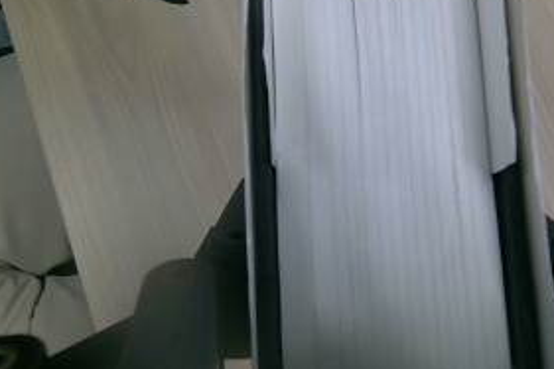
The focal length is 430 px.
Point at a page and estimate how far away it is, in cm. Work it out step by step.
Position in the image: (397, 332)
Opposite edges: (279, 179), (490, 170)
Apparent size = √((490 − 279)² + (179 − 170)²) = 211 px
Actual size ≈ 3.6 cm
Distance = focal length × actual size ÷ apparent size = 430 × 3.6 ÷ 211 = 7.3 cm
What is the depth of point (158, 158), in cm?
28.0
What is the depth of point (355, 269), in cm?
7.2
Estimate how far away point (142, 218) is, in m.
0.27
